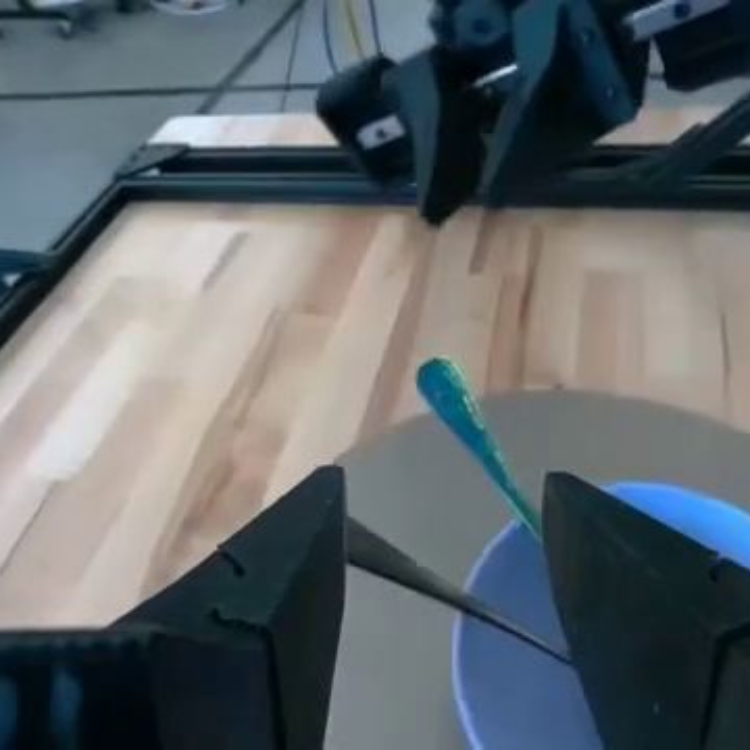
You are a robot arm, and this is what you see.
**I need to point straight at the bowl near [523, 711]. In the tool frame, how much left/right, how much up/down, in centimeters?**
4.3 cm right; 16.0 cm down

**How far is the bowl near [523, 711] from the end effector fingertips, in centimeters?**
about 20.0 cm

